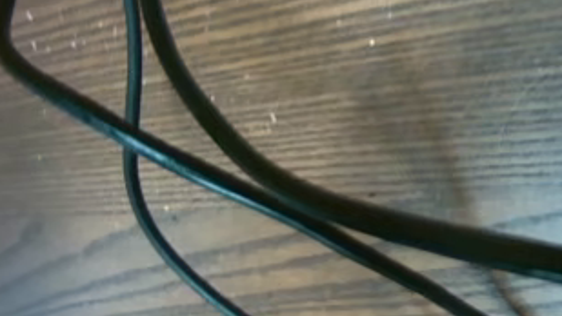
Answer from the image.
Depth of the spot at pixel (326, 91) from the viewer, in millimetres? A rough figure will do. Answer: 166
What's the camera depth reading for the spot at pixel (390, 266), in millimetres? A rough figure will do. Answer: 178
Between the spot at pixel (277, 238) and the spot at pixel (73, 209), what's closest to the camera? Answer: spot at pixel (277, 238)
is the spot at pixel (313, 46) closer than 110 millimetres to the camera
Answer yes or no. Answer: no
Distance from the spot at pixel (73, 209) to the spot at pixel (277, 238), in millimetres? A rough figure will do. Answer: 101
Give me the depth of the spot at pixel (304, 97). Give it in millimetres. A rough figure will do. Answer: 171
